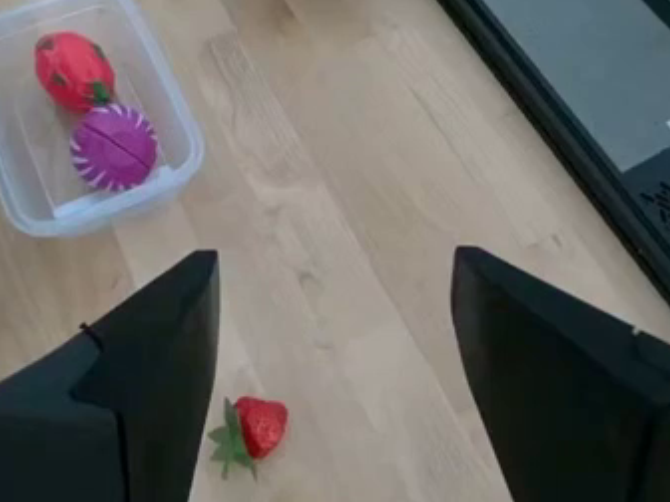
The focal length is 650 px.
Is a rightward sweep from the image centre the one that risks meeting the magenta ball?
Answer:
no
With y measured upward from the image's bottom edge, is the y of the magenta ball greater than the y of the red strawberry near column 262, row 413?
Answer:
yes
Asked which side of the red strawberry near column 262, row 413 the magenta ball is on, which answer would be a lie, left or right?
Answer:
right
